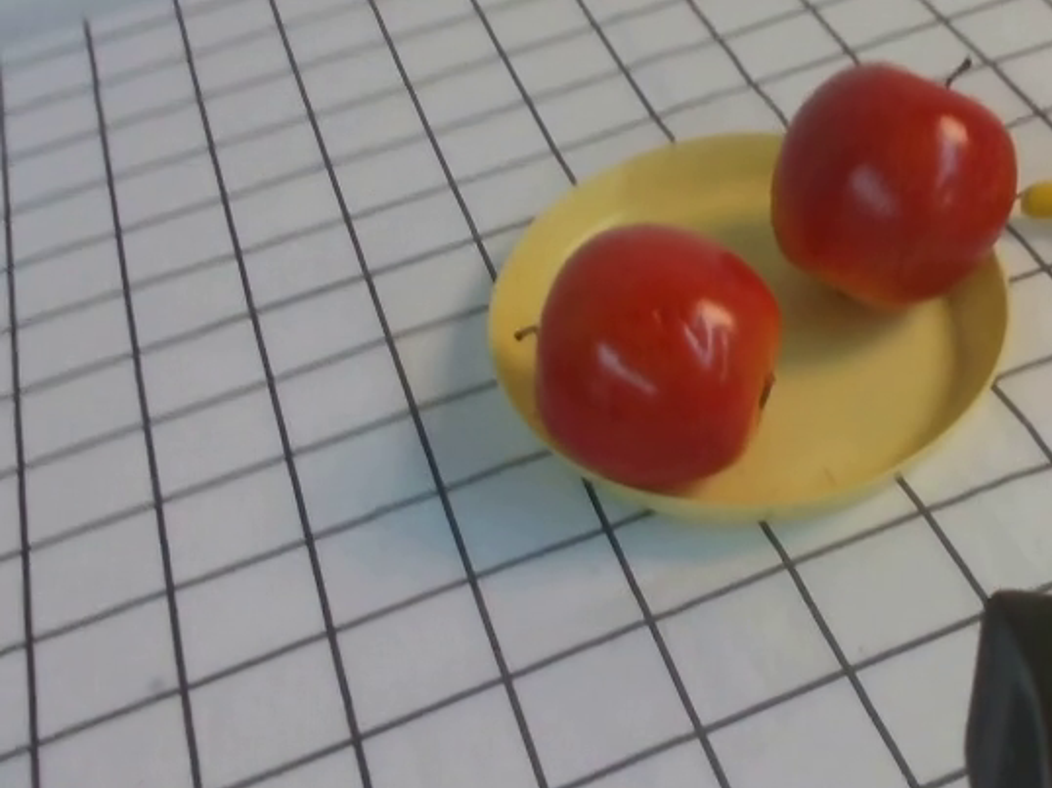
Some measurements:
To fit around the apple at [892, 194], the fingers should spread 0.077 m.
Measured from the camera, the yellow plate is 0.411 m away.
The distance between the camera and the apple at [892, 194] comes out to 0.369 m.
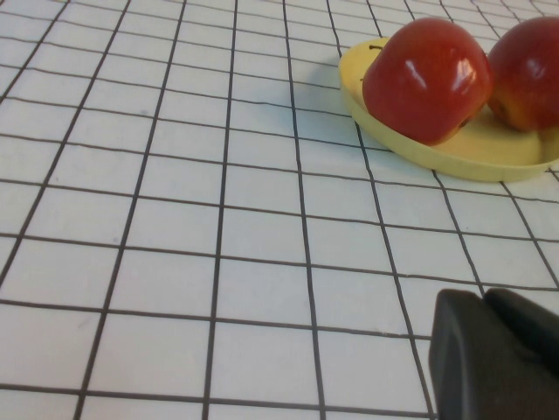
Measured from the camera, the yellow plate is 0.389 m away.
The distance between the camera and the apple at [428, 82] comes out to 0.329 m.
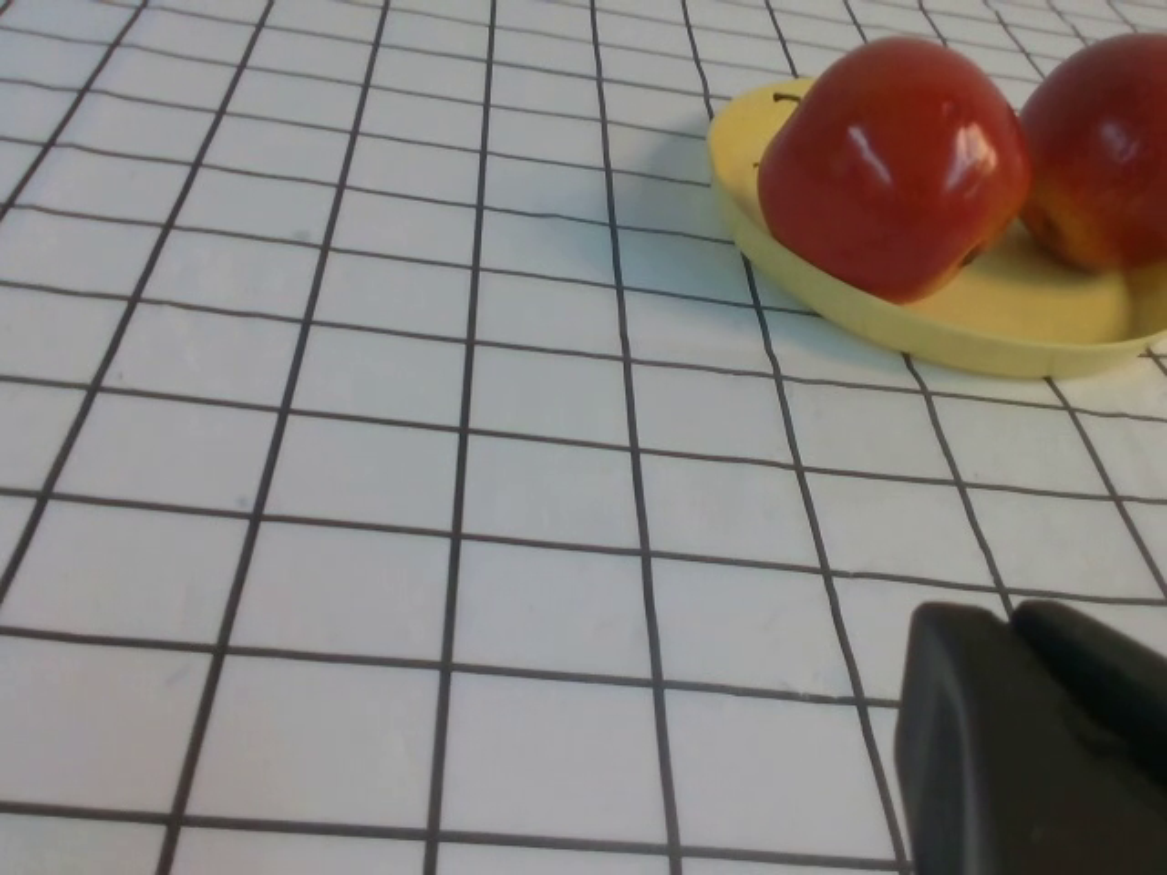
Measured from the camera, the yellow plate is 0.389 m away.
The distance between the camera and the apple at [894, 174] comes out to 0.329 m.
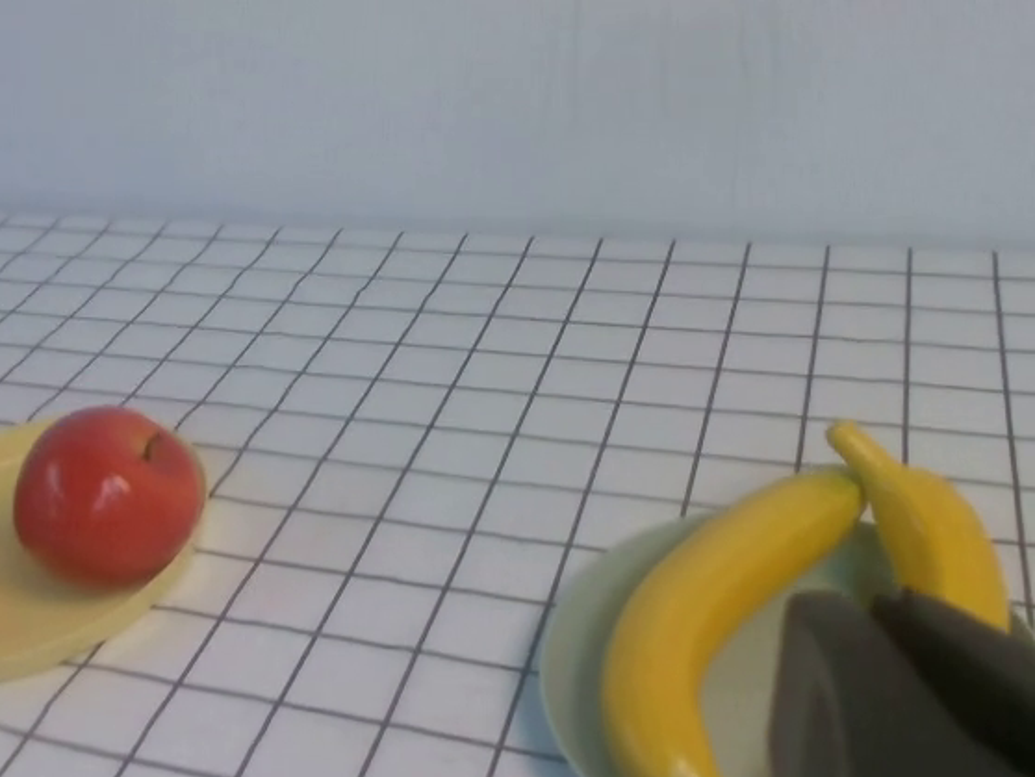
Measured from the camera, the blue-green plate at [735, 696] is 0.441 m away.
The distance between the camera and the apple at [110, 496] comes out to 0.490 m.
